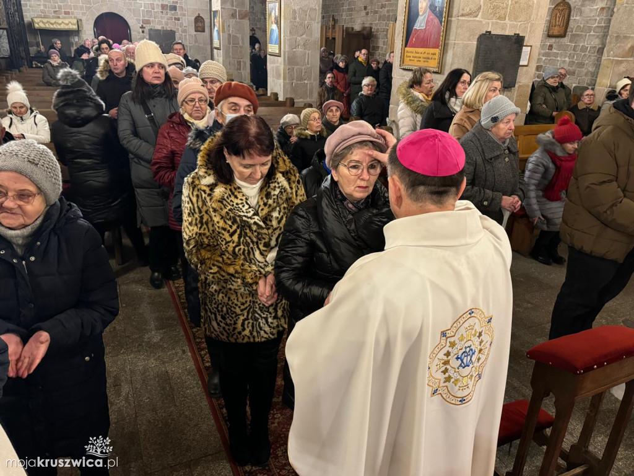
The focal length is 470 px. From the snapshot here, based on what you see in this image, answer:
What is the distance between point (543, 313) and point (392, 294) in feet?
11.0

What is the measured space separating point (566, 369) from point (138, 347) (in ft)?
9.22

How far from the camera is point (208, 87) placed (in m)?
4.37

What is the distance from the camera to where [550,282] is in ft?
15.2

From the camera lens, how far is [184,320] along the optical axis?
148 inches

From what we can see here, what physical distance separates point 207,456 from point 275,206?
1.43 m

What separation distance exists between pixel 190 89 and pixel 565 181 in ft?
12.1

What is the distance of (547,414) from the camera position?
2402mm

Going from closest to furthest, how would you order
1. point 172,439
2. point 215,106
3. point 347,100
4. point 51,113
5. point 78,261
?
point 78,261 → point 172,439 → point 215,106 → point 51,113 → point 347,100

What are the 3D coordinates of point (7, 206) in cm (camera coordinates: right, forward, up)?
(-108, 163, 11)

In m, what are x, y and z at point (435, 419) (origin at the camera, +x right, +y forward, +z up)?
(0.37, 1.46, -0.57)

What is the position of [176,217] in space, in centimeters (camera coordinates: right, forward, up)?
(-90, 297, 13)

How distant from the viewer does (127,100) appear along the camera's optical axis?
396cm

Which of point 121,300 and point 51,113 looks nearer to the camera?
point 121,300

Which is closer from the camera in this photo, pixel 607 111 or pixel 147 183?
pixel 607 111

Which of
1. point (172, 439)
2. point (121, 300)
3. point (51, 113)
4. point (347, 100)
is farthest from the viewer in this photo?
point (347, 100)

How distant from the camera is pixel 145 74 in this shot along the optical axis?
3.96 m

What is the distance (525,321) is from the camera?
12.9ft

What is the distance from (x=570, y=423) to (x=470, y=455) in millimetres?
1661

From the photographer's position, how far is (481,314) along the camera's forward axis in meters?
1.39

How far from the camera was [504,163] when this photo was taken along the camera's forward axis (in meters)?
3.18

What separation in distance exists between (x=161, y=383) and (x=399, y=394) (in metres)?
2.12

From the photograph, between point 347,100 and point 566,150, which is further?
point 347,100
